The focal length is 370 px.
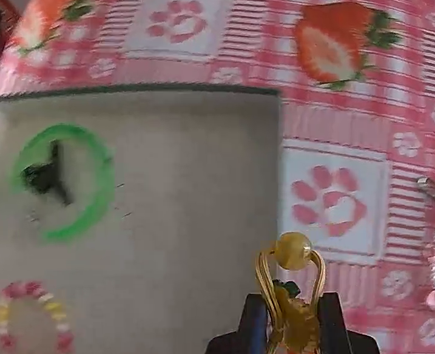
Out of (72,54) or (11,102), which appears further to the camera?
(72,54)

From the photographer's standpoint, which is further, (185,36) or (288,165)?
(185,36)

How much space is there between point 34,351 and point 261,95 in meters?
0.22

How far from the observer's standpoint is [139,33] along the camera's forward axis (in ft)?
0.92

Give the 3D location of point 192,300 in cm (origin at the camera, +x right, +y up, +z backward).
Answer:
(-1.6, -7.2, -21.3)

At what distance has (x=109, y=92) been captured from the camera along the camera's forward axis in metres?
0.23

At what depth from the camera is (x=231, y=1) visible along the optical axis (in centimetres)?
27.9

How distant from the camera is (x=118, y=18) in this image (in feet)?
0.94

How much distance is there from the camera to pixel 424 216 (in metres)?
0.22

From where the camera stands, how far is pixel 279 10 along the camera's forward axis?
272mm

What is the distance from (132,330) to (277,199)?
119 mm

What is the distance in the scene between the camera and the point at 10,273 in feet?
0.75

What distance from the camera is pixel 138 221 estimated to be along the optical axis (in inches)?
9.03

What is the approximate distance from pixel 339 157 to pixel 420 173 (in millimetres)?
57

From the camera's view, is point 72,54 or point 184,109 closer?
point 184,109

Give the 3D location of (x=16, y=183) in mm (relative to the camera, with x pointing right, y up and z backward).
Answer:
(-143, -1, -237)

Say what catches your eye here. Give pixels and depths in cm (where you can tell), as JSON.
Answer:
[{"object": "pastel bead bracelet", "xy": [34, 334]}, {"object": "pale tray", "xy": [180, 133], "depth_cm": 24.3}, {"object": "yellow cord charm", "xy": [289, 297]}, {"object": "small black clip", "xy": [49, 176], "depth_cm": 22.9}, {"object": "desk", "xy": [411, 133], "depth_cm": 23.2}]
